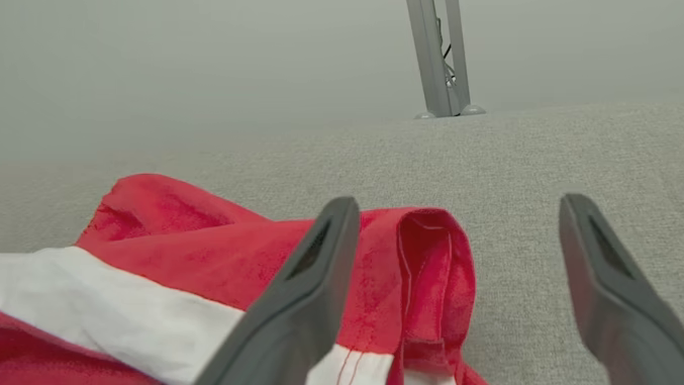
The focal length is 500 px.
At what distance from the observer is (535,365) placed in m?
0.198

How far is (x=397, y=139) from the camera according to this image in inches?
16.01

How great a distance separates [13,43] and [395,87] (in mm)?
575

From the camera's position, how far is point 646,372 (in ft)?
0.204

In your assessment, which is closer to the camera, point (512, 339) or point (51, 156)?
point (512, 339)

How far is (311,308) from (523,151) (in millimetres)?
291

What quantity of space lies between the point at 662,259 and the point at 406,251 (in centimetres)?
14.3

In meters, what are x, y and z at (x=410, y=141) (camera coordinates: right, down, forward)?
(0.054, -0.040, 0.398)

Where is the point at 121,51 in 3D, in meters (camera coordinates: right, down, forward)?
(-0.319, -0.210, 0.804)

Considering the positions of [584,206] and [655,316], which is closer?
[655,316]

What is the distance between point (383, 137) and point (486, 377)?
0.818 ft

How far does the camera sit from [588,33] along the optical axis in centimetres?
61.9

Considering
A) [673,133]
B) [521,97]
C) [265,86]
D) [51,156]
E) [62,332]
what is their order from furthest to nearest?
[51,156] > [265,86] > [521,97] > [673,133] > [62,332]

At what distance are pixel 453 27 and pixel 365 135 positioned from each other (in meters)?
0.326

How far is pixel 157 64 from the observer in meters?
0.804

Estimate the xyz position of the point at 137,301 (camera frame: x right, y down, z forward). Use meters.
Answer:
(-0.074, 0.040, 0.205)

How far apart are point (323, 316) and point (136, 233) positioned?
23.3cm

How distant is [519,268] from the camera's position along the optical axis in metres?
0.243

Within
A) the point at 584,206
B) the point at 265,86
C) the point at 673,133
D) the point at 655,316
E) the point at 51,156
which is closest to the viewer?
the point at 655,316

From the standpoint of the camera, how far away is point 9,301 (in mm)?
218

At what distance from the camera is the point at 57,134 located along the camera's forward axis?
3.019 ft

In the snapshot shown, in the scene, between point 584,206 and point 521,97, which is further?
point 521,97

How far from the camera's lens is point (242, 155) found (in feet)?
1.490
